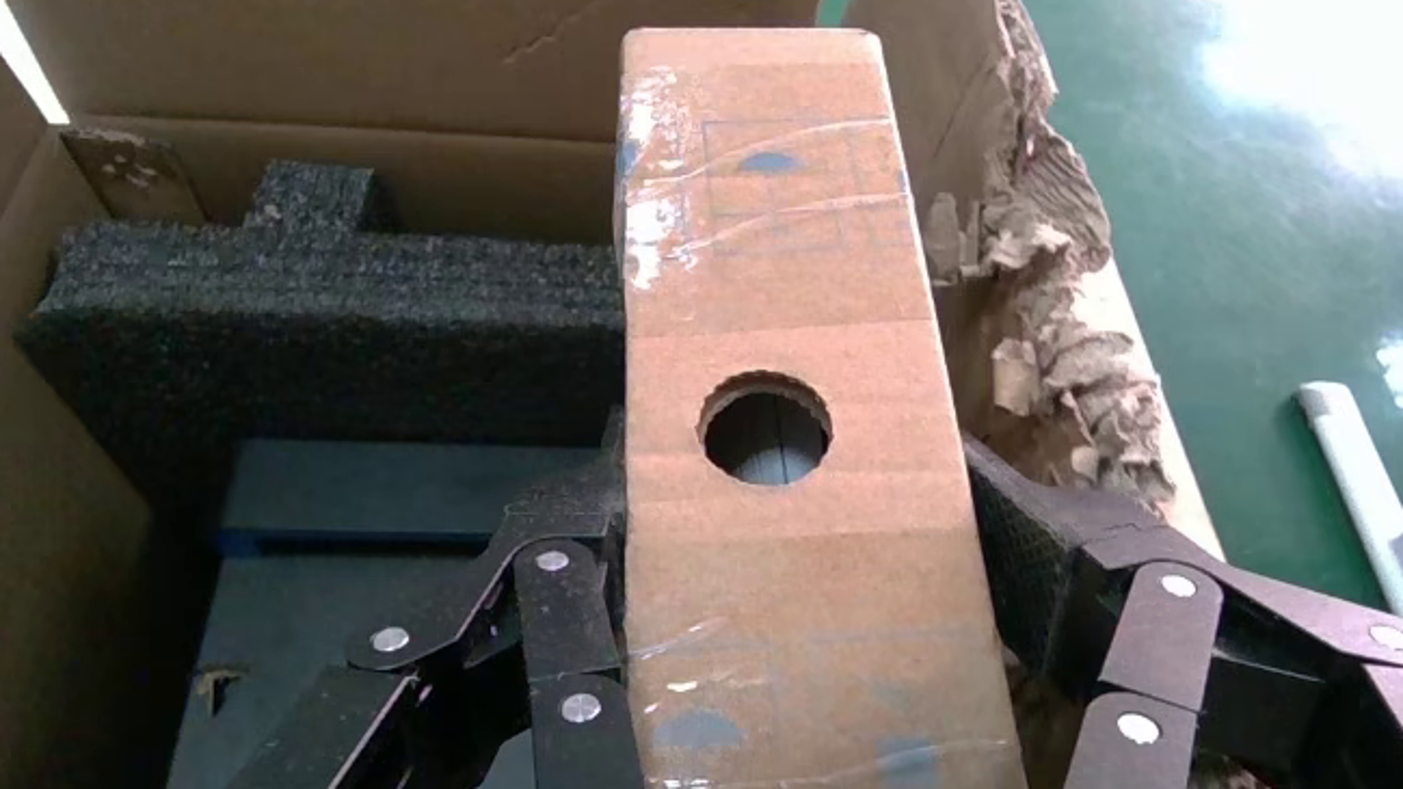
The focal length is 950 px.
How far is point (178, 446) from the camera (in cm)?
37.0
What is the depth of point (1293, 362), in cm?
141.2
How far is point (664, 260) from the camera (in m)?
0.146
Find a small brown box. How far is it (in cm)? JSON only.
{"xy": [787, 614], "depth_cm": 12.2}
